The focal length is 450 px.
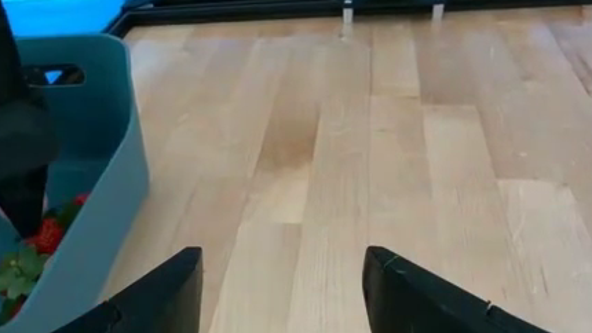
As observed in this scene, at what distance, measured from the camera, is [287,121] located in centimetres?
43.1

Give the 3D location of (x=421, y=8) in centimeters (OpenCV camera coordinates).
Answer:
(15.1, -19.1, 57.4)

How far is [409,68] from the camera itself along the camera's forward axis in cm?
48.9

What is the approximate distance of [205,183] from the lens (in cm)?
37.1

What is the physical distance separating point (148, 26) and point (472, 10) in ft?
1.413

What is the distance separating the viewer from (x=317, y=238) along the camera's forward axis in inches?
12.60

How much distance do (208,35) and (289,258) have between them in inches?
15.24

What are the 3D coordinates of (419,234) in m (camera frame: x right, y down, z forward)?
(0.084, 0.048, 0.318)

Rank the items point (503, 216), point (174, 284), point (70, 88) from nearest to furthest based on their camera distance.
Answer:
point (174, 284)
point (503, 216)
point (70, 88)

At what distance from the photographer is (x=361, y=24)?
0.579 metres

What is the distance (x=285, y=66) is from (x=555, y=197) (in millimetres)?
296

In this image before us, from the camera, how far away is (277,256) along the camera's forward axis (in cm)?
31.0

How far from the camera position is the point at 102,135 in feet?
1.223

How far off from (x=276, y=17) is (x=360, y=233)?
38.8 cm

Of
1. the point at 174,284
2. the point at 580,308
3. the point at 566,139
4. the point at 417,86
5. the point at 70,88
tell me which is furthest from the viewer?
the point at 417,86

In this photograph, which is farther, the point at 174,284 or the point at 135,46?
the point at 135,46

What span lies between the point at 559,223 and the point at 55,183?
398 millimetres

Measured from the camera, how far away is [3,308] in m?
0.272

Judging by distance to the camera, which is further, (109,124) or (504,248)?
(109,124)

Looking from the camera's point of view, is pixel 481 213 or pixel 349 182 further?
pixel 349 182

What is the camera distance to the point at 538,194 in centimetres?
34.0

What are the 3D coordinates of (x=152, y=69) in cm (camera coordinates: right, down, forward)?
(-17.6, -11.8, 53.5)

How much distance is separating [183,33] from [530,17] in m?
0.424
